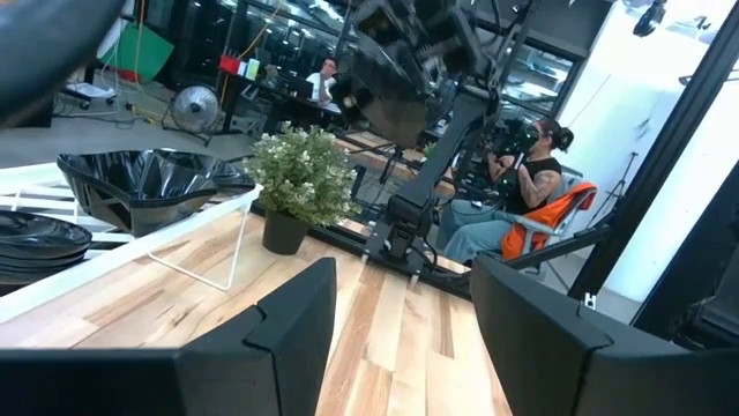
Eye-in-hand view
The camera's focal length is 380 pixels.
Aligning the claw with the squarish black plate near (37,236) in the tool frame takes 8.1 in left and 1.3 in down.
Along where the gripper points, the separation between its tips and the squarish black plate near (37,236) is 4.0 in.
